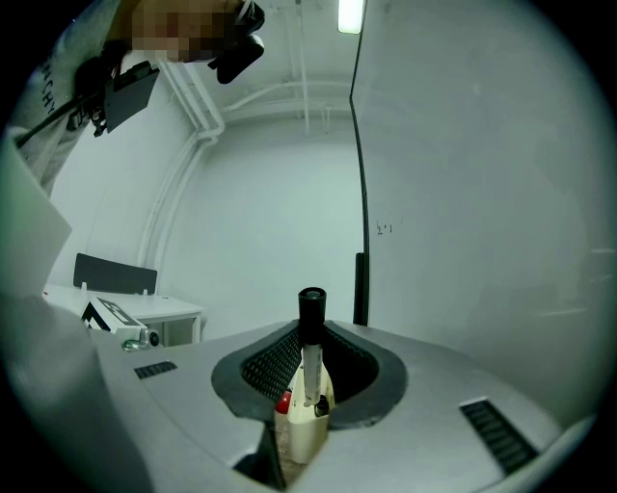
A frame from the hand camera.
1. The point at (338, 116) from the whiteboard marker @ (310, 359), distance (m)? Leave out the unit.
2.90
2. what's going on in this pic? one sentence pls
A fisheye view from a gripper with gray jaws and dark mesh-like pads around a black-capped marker, in a white room with a desk, pipes along the wall and a person at the upper left.
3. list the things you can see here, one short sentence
A black-capped marker in a gripper, a cream-colored holder, a red object, a white desk with a dark panel, a large white board, wall pipes, a ceiling light and part of a person.
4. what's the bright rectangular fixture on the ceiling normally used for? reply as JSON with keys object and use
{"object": "ceiling light", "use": "lighting the room"}
5. Need depth of the whiteboard marker @ (310, 359) from the camera. Measure in m. Leave out the unit.
0.10
